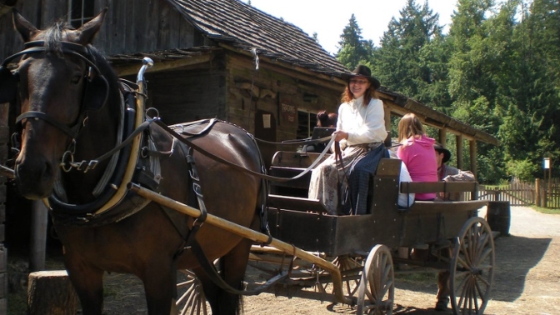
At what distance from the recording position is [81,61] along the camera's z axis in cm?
276

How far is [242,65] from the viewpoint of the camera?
10.0 m

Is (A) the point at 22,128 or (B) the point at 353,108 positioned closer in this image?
(A) the point at 22,128

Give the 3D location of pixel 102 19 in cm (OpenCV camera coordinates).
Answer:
(-88, -68, 288)

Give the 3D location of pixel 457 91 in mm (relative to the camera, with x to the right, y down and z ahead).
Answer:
(15634, -5817, 50706)

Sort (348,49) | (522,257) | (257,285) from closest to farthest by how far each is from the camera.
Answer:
1. (257,285)
2. (522,257)
3. (348,49)

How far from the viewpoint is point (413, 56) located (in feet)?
218

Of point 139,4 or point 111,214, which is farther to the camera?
point 139,4

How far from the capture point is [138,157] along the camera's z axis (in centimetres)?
306

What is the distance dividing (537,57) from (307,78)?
139 ft

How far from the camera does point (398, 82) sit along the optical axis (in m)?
66.1

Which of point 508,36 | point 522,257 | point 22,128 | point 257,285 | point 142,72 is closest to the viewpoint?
point 22,128

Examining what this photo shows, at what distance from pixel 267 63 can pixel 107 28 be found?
148 inches

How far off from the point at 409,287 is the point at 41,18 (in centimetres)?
945

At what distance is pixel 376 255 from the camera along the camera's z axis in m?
4.67

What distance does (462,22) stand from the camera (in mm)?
54505

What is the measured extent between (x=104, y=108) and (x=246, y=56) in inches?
274

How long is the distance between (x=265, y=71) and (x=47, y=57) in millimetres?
8473

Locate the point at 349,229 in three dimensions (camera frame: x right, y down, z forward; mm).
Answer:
(559, 578, 4616)

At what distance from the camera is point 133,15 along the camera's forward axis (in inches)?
449

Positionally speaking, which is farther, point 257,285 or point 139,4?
point 139,4

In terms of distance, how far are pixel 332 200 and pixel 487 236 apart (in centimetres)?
249

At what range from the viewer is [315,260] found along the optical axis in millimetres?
4407
